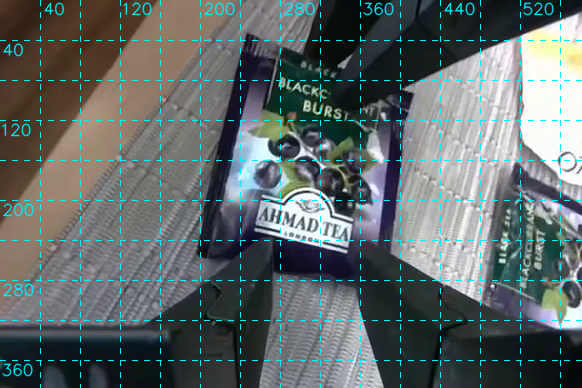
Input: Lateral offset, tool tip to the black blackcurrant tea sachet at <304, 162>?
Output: 0.5 centimeters to the left
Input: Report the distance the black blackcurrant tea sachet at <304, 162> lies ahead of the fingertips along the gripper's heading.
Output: About 0.9 centimeters
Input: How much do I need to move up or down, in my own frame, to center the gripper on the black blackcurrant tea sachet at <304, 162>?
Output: 2.8 centimeters up
